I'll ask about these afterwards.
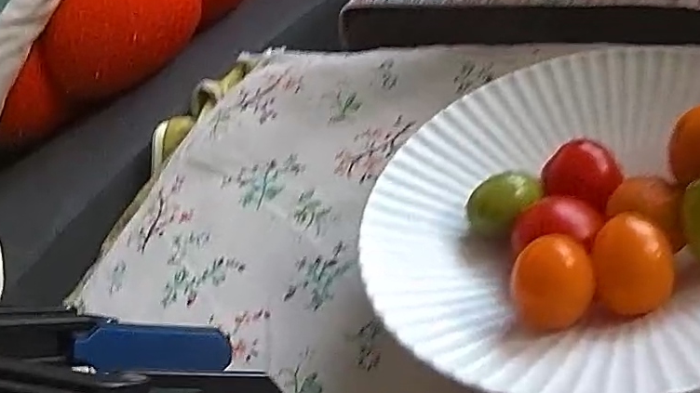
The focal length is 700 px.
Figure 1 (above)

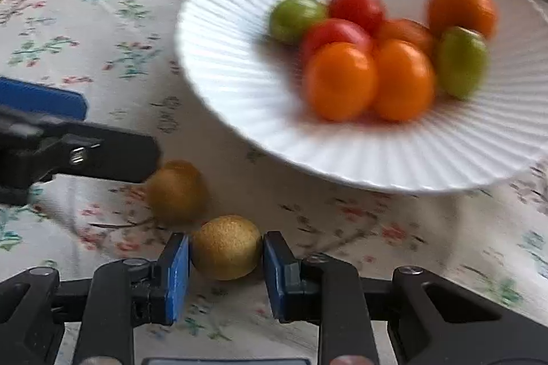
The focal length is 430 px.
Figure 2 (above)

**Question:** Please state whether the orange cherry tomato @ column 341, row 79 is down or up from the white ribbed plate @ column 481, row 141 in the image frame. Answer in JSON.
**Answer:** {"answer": "up"}

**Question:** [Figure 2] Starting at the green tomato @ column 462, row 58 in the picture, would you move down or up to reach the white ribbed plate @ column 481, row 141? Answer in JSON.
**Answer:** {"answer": "down"}

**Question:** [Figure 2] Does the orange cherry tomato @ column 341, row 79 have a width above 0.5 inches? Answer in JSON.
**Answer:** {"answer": true}

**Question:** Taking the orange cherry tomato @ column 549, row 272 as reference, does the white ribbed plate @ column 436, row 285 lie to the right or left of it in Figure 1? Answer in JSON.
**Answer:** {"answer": "left"}

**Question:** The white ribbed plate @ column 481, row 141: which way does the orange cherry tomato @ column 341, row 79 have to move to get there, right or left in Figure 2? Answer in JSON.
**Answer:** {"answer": "right"}

